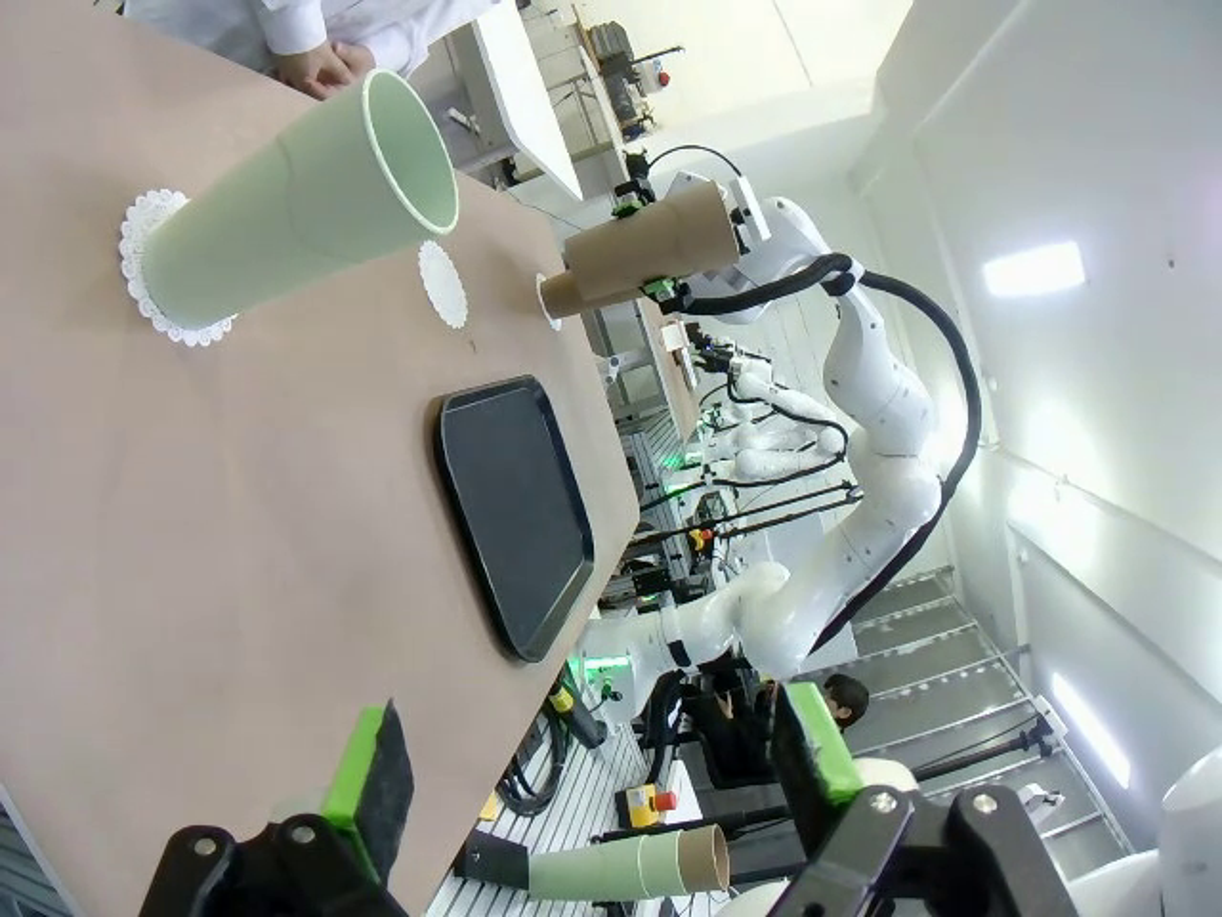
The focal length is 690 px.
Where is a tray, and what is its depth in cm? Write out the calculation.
Position in the image: (512, 512)
Edges: (478, 389), (559, 632)
Apparent size = √((559 − 478)² + (632 − 389)²) = 256 px
Actual size ≈ 28.2 cm
Depth = focal length × actual size / apparent size = 690 × 28.2 / 256 = 76.0 cm
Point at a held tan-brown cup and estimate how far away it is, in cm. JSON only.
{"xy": [640, 255], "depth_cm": 66.2}
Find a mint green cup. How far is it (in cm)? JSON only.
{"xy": [308, 201], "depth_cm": 26.5}
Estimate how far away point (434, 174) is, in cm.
32.0
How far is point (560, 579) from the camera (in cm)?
84.1
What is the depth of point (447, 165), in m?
0.321
